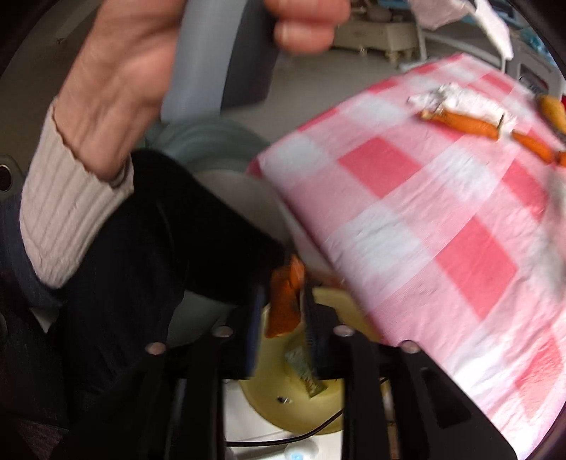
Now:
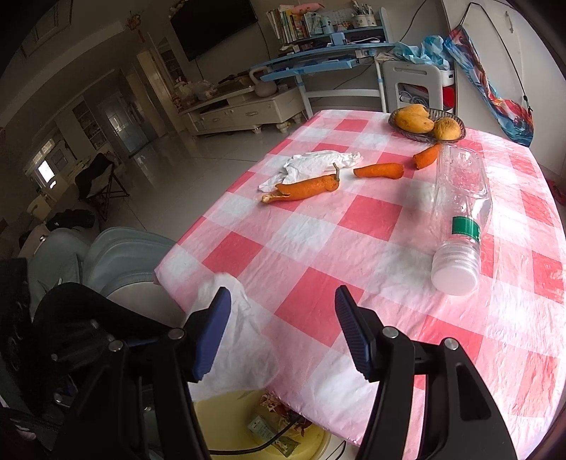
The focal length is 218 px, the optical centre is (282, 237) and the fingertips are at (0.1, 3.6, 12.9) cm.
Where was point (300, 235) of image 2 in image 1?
[465, 172]
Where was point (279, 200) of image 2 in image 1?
[440, 121]
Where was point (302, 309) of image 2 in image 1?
[465, 263]
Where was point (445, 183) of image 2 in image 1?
out of view
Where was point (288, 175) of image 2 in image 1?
[447, 100]
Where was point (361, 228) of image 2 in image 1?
[519, 196]
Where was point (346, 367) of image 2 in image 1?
[487, 351]
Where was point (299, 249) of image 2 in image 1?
[464, 188]
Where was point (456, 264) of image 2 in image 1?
out of view
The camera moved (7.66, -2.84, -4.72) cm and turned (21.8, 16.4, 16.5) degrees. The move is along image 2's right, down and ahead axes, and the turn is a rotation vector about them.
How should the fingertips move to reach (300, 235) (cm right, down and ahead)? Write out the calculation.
In image 1: (465, 172)
Lens distortion: too large to triangulate
Estimated depth ≈ 22.8 cm
Right of the camera = (x - centre x) × depth / focal length = (300 - 282) × 22.8 / 218 = 1.9 cm
Down from the camera = (y - centre y) × depth / focal length = (235 - 237) × 22.8 / 218 = -0.2 cm
Offset = (right, down, depth) - fingertips = (1.9, -0.2, 22.8) - (0.1, 3.6, 12.9) = (1.8, -3.8, 9.9) cm
Would the fingertips close on that exact spot? no
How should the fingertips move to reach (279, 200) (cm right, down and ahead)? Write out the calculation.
In image 1: (440, 121)
Lens distortion: too large to triangulate
Estimated depth ≈ 26.6 cm
Right of the camera = (x - centre x) × depth / focal length = (279 - 282) × 26.6 / 218 = -0.4 cm
Down from the camera = (y - centre y) × depth / focal length = (200 - 237) × 26.6 / 218 = -4.5 cm
Offset = (right, down, depth) - fingertips = (-0.4, -4.5, 26.6) - (0.1, 3.6, 12.9) = (-0.5, -8.1, 13.7) cm
Would the fingertips close on that exact spot? no
